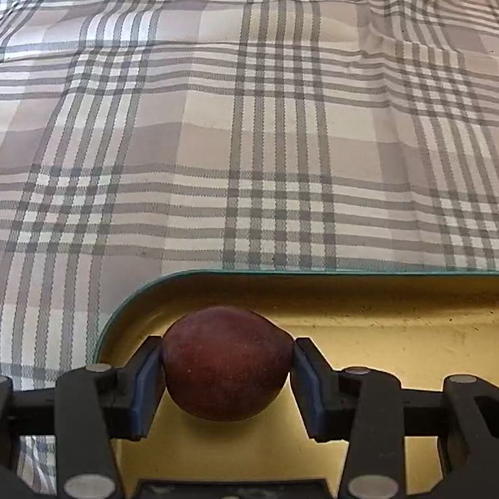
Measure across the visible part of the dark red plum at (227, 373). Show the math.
Physical size ≈ 3.4 cm
Opposite edges: (227, 306), (227, 422)
Apparent size = 422 - 306 = 116 px
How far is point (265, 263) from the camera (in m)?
0.201
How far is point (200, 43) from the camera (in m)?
0.269
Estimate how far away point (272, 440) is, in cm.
17.4
